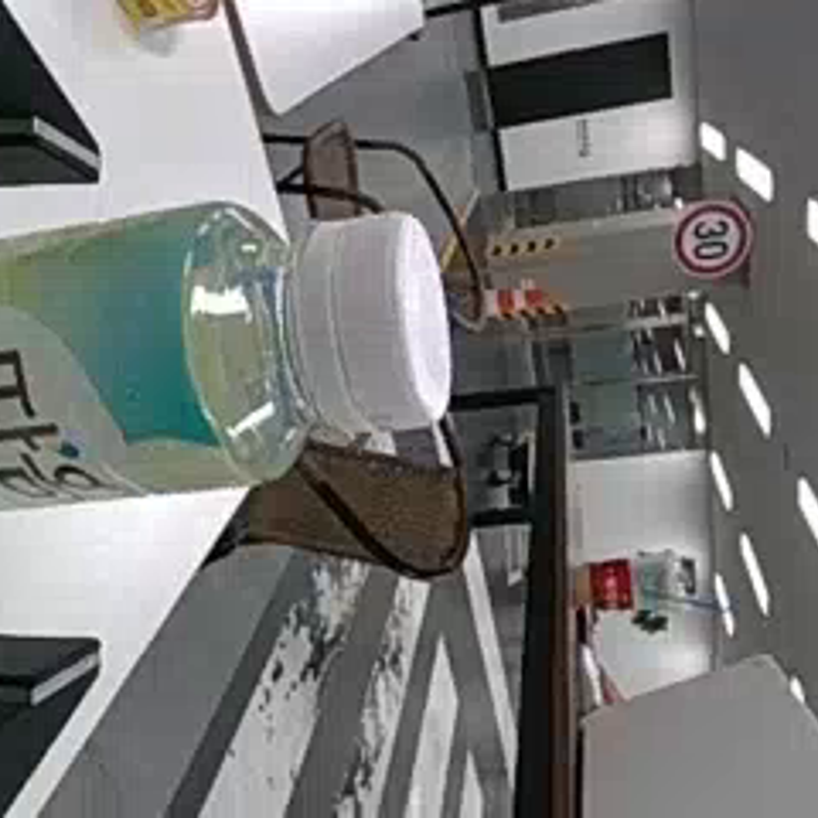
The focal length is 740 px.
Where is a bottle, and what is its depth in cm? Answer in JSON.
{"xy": [97, 362], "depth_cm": 12.4}
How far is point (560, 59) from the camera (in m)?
8.069
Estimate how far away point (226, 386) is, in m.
0.126
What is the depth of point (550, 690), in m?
0.863
